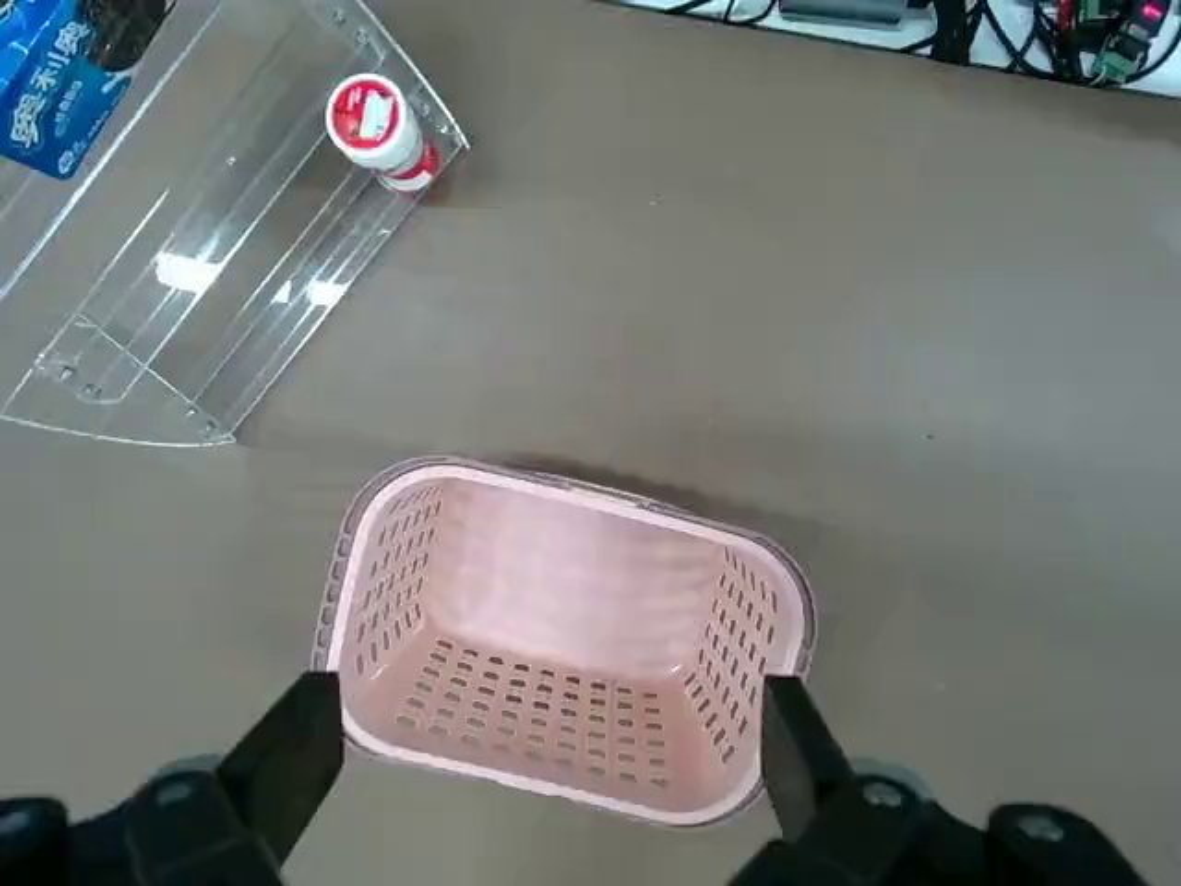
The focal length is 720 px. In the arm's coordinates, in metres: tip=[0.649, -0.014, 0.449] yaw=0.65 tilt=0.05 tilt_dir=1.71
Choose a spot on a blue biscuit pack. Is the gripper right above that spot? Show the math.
Blue biscuit pack: at (71, 54)
Going straight down, the gripper lands at: (576, 497)
Error right in the image ≈ -0.238 m
Error up in the image ≈ 0.225 m
Image right, in the arm's axes = (cos(yaw), sin(yaw)) = (cos(0.65), sin(0.65)) = (0.796, 0.605)
Image up, in the arm's axes = (-sin(yaw), cos(yaw)) = (-0.605, 0.796)
Move = error right · image right + error up · image up = -0.238 · (0.796, 0.605) + 0.225 · (-0.605, 0.796) = (-0.326, 0.035) m
Goal = tip + move = (0.649, -0.014) + (-0.326, 0.035) = (0.323, 0.021) m
Distance to move = √((-0.326)² + 0.035²) = 0.328 m
Lined up (within 0.02 m)? 0.328 ≥ 0.02, so no
